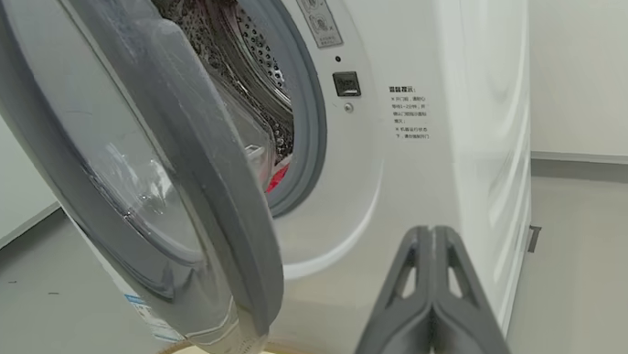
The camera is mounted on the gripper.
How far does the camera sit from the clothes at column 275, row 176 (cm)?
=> That's 49.0 centimeters.
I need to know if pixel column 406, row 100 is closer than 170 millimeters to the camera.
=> No
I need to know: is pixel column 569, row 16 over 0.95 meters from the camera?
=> No
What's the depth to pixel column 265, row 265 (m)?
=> 0.275 meters.
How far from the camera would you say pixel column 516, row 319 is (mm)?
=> 618 millimeters.
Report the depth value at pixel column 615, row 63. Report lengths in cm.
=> About 69.8 centimeters from the camera.
